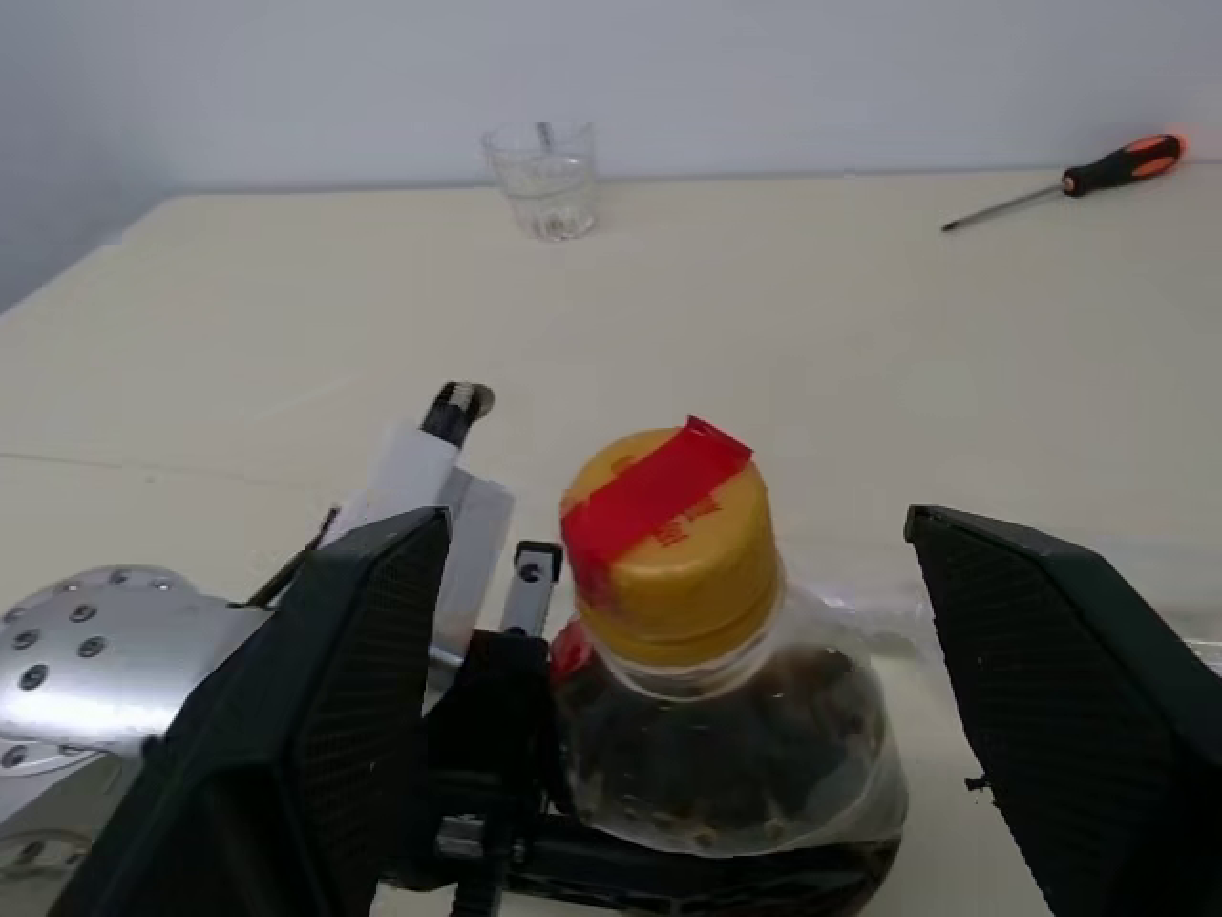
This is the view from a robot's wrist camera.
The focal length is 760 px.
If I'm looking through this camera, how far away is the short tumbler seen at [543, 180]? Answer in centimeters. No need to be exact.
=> 57 cm
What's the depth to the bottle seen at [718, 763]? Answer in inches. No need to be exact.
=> 4 in
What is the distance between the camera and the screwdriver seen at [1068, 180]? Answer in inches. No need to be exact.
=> 21 in
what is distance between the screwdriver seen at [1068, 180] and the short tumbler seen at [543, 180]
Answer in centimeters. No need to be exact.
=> 38 cm
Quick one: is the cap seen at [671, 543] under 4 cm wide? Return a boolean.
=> true
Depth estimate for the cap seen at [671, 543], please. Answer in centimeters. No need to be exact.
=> 9 cm
